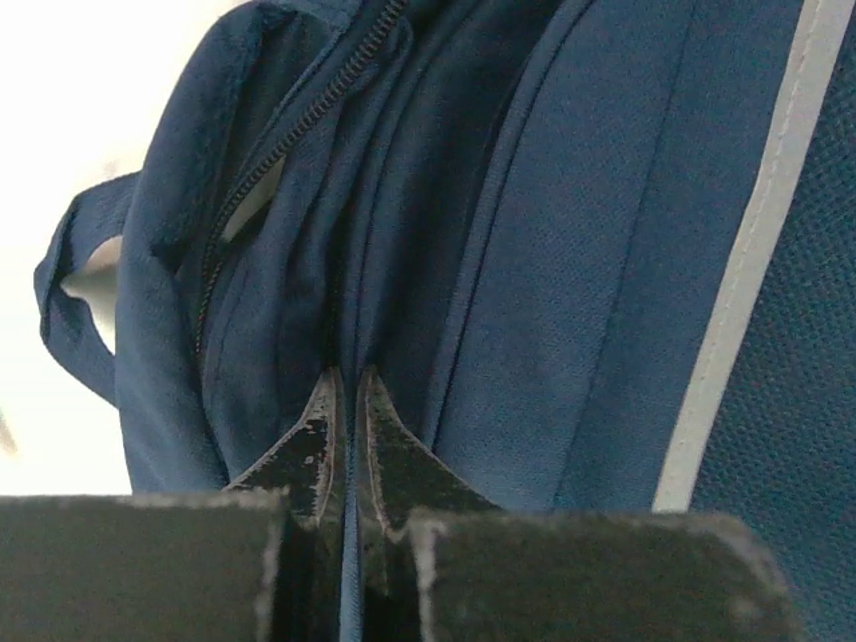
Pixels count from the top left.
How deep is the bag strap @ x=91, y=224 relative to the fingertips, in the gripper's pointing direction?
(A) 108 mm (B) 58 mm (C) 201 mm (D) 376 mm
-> B
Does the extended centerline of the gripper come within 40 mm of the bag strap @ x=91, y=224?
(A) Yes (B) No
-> B
